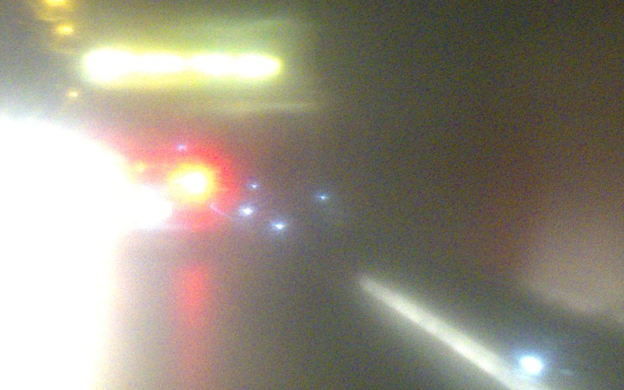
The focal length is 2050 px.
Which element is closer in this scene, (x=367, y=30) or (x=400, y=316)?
(x=400, y=316)

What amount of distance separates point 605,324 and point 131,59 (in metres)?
61.7

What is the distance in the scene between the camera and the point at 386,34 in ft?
252

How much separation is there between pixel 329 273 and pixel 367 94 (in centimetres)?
685

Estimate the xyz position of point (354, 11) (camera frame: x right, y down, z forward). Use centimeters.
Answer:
(162, -687, 7703)

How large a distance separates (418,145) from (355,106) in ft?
9.10

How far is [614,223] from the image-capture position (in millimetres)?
17137

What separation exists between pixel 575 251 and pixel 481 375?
462 cm

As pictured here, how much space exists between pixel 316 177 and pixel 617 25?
198 ft

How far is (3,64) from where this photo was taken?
7598cm

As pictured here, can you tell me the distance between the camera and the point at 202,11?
7670cm

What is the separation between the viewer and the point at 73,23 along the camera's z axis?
7624cm

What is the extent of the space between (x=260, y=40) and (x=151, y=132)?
534cm

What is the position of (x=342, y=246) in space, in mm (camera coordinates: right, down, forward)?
(1142, 1951, 77164)

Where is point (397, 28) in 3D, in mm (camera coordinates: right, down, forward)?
(3232, -6193, 76848)

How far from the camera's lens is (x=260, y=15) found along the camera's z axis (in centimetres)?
7684

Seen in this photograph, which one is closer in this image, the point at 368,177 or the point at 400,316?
the point at 400,316

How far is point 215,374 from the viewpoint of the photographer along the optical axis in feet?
253

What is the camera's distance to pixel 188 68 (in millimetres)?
76834

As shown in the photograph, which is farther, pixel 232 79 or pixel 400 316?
pixel 232 79

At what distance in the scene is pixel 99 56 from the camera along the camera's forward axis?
7644 cm
